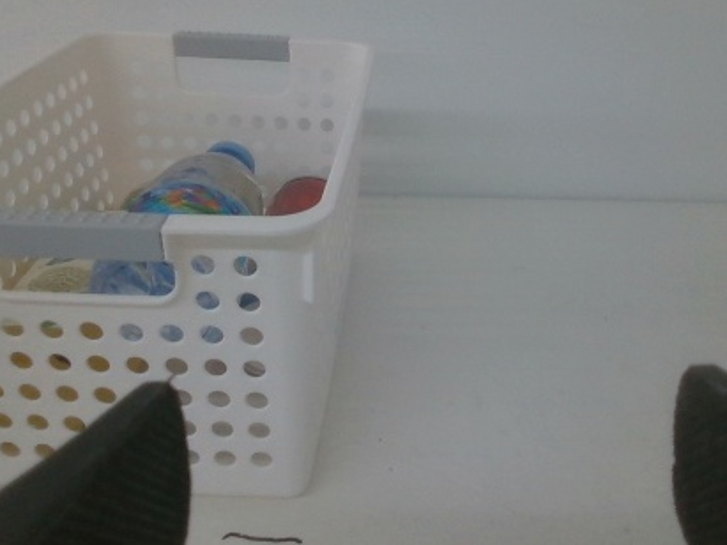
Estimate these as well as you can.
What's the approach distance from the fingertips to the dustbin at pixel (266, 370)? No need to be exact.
Roughly 172 millimeters.
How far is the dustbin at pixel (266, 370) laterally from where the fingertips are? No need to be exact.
For the dustbin at pixel (266, 370): 58 millimeters to the left.
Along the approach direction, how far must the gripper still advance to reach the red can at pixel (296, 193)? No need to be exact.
Roughly 387 millimeters ahead of the tips.
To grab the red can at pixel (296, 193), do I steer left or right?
Left.
